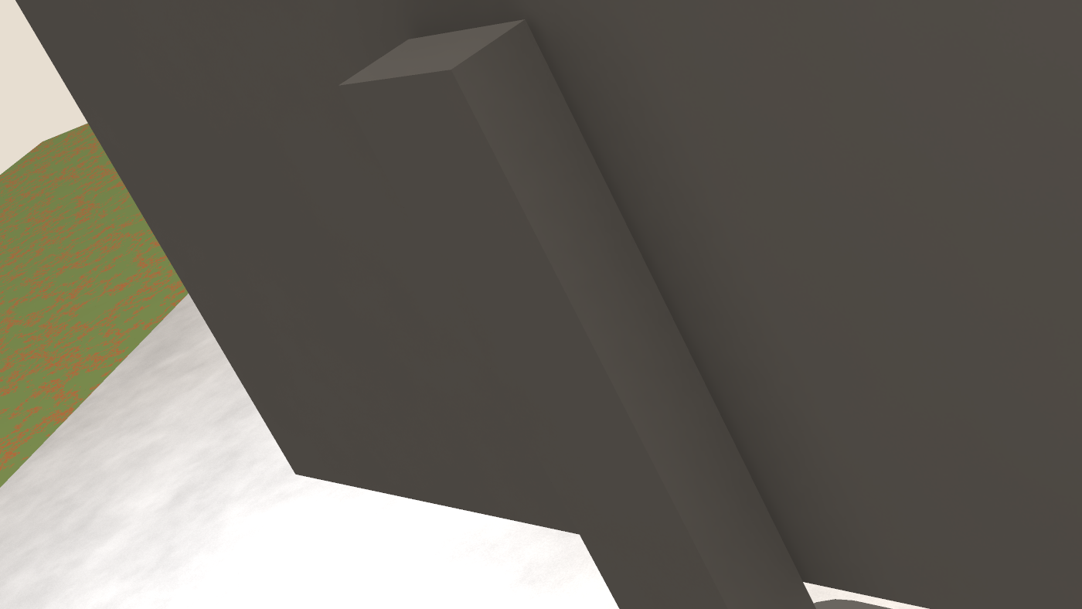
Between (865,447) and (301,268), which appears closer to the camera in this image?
(865,447)

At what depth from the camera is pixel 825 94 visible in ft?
1.313

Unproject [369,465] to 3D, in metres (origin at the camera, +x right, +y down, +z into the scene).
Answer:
(-0.063, 0.059, 0.704)

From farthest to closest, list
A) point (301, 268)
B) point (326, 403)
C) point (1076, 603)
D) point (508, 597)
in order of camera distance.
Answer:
1. point (508, 597)
2. point (326, 403)
3. point (301, 268)
4. point (1076, 603)

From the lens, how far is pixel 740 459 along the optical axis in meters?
0.505

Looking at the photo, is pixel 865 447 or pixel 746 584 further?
pixel 746 584

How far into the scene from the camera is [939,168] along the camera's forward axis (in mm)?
388

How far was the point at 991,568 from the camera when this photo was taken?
0.454 meters

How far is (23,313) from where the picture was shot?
15.754 ft

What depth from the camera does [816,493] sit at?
49.2cm

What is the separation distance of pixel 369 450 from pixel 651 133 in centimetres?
27.5

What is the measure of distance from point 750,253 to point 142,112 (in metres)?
0.293

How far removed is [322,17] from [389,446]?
0.194 meters

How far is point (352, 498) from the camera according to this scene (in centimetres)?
100.3

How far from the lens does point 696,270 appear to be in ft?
1.552

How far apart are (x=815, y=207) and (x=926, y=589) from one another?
0.374 feet

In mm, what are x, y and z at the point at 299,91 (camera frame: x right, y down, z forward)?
(-73, -64, 574)

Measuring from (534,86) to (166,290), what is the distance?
3970 millimetres

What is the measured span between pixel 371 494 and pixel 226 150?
15.37 inches

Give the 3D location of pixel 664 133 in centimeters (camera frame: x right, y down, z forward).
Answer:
(2.9, -4.0, 45.0)

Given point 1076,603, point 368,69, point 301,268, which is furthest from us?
point 301,268

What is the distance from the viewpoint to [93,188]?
584.9 centimetres
